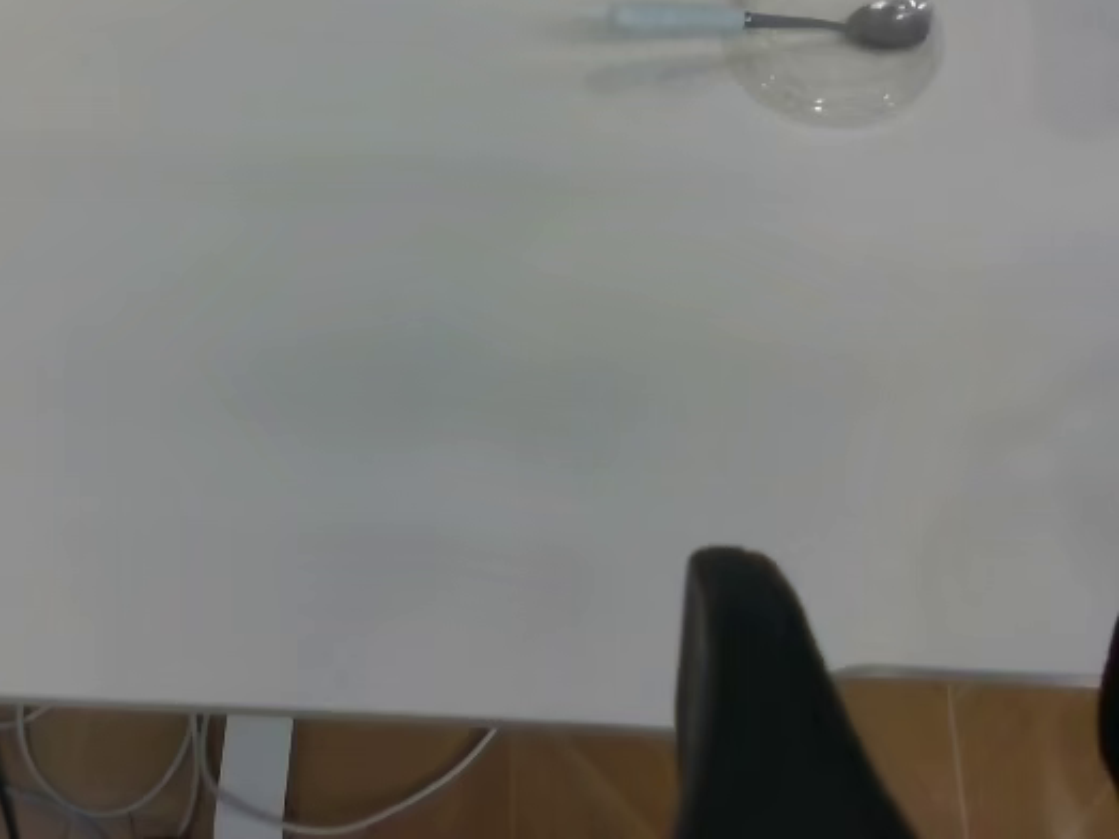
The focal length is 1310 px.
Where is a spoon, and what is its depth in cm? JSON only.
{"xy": [897, 24], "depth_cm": 56.5}
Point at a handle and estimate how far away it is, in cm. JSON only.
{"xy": [640, 16], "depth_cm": 57.2}
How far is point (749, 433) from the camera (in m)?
0.49
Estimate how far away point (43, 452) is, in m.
0.49
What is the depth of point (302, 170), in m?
0.55
